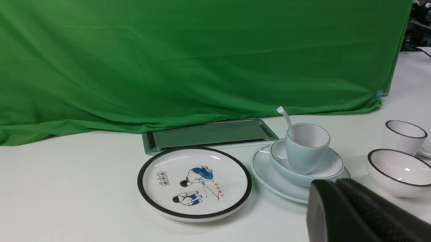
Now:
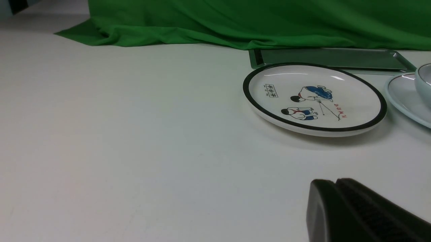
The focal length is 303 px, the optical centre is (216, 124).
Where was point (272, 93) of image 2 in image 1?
[165, 181]
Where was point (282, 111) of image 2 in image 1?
[173, 199]
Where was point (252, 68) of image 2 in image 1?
[146, 155]
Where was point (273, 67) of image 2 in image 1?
[163, 155]
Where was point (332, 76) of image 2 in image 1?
[212, 156]
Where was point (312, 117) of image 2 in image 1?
[198, 200]
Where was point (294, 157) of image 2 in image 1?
out of view
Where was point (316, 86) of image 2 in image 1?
[200, 167]
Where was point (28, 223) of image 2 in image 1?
out of view
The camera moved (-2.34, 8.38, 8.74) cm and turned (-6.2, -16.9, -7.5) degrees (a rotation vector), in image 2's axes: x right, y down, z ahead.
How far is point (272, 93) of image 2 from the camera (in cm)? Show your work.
Same point in image 1: (165, 181)
Lens distortion: small
Without the rotation = (165, 181) rotated by (6.2, 16.9, 7.5) degrees = (250, 146)
Disparity in y = 146 - 93 = 53 px
Pixels from centre = 146 - 124 = 22 px
Depth = (focal length * move down - pixels from centre * move ahead) / disparity = (303 * 8.38 - 22 * 8.74) / 53 = (2539.14 - 192.28) / 53 = 2346.86 / 53 = 44.3 cm
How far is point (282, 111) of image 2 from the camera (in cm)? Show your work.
Same point in image 1: (173, 199)
Lens distortion: small
Without the rotation = (173, 199) rotated by (6.2, 16.9, 7.5) degrees = (256, 164)
Disparity in y = 164 - 111 = 53 px
Pixels from centre = 164 - 124 = 40 px
Depth = (focal length * move down - pixels from centre * move ahead) / disparity = (303 * 8.38 - 40 * 8.74) / 53 = (2539.14 - 349.6) / 53 = 2189.54 / 53 = 41.3 cm
